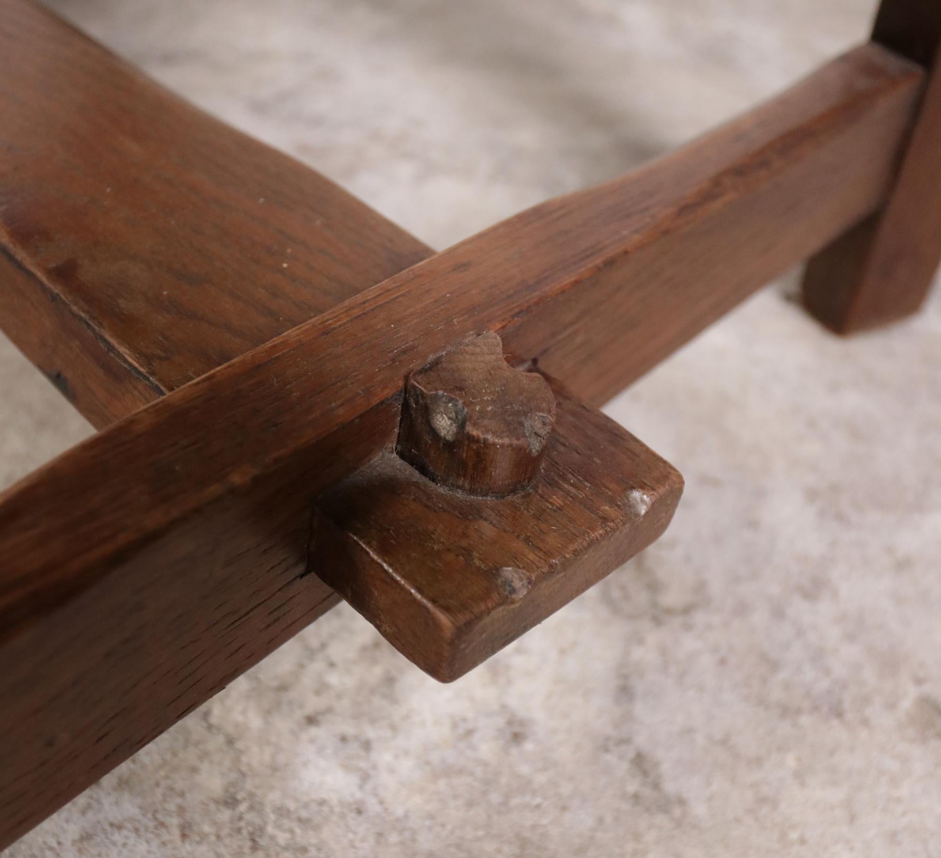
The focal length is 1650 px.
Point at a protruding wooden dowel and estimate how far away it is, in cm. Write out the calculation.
Position in the image: (477, 420)
Edges: (413, 373), (537, 471)
Size in the image = √((537 - 413)² + (471 - 373)²) = 158 px
Real size ≈ 3.0 cm
Distance = focal length · real size / size in the image = 1650 · 3.0 / 158 = 31.3 cm
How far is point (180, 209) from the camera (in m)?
0.358
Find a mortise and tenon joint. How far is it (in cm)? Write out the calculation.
Position in the image: (487, 508)
Edges: (338, 591), (629, 432)
Size in the image = √((629 - 338)² + (591 - 432)²) = 332 px
Real size ≈ 6.2 cm
Distance = focal length · real size / size in the image = 1650 · 6.2 / 332 = 30.8 cm
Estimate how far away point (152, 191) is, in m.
0.362
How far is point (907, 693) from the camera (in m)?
0.396
